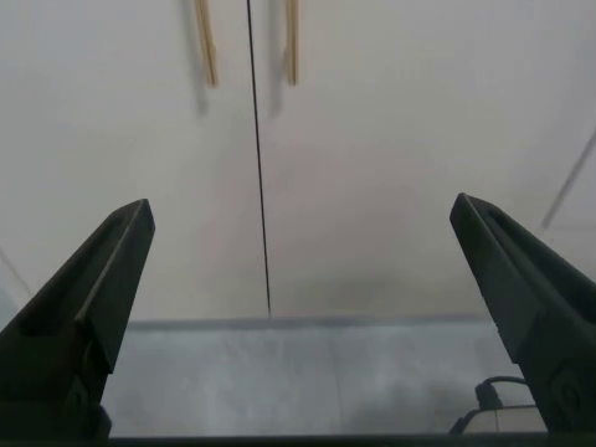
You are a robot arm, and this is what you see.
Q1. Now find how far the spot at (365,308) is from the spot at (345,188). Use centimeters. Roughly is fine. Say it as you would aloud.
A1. Thirty-one centimetres.

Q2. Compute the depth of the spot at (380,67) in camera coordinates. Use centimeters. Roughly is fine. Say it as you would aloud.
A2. Forty-four centimetres.

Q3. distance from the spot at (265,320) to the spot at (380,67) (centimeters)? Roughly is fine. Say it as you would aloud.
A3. Sixty-one centimetres.

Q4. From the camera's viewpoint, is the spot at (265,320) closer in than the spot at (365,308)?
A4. No.

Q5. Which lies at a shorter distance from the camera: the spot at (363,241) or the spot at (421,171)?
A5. The spot at (421,171).

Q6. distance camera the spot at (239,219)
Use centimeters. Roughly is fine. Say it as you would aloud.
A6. Fifty-eight centimetres.

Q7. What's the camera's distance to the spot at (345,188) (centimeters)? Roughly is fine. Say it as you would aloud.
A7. Fifty-five centimetres.

